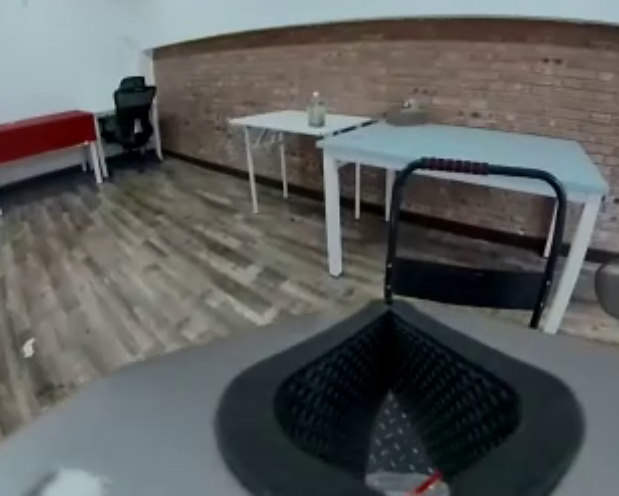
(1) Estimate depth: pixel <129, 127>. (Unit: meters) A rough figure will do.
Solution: 3.19
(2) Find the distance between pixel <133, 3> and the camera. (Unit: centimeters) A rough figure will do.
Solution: 295
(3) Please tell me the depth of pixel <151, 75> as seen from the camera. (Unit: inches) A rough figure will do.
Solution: 143
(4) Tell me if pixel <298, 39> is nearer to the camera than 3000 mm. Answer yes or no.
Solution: Yes.
